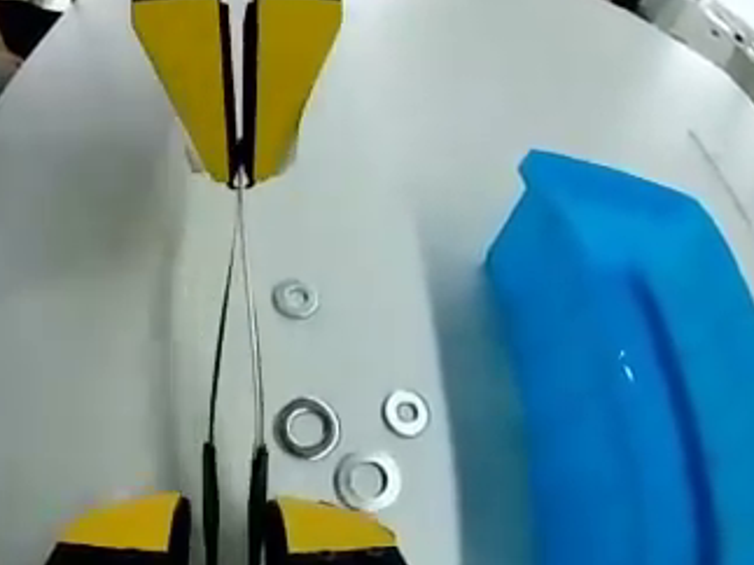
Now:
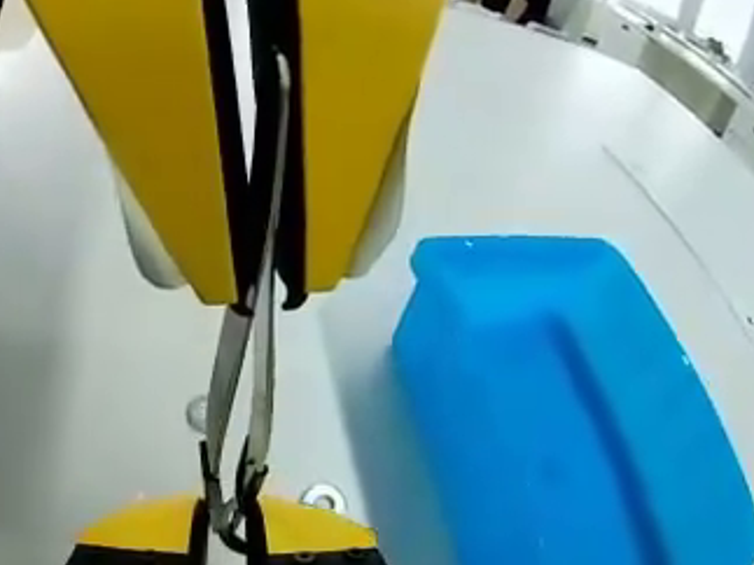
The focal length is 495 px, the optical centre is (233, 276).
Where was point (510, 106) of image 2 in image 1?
[602, 71]
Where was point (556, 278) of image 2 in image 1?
[647, 228]
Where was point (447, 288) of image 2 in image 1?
[551, 204]
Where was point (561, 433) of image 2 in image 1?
[637, 386]
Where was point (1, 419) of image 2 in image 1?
[68, 282]
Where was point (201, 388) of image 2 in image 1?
[288, 274]
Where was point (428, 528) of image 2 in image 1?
[505, 456]
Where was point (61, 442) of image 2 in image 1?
[132, 311]
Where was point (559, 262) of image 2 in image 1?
[652, 210]
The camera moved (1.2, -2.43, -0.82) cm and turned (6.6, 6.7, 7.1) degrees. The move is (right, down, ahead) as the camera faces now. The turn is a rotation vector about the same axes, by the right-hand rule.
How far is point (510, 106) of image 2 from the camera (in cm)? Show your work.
Match in image 1: (602, 71)
Lens distortion: too large to triangulate
Depth ≈ 41.4 cm
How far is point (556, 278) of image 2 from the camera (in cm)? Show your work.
Match in image 1: (647, 228)
Lens distortion: too large to triangulate
Depth ≈ 19.4 cm
